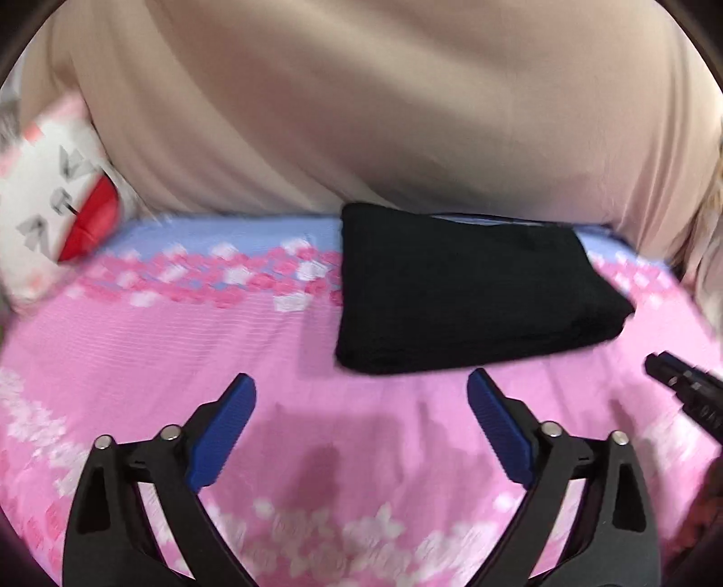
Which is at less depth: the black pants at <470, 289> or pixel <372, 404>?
pixel <372, 404>
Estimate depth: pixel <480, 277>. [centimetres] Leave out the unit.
21.9
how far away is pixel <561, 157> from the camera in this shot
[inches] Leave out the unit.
10.5
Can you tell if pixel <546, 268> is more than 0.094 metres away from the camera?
Yes.
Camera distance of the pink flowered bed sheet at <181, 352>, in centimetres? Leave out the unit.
20.1
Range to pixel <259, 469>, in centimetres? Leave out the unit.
13.5
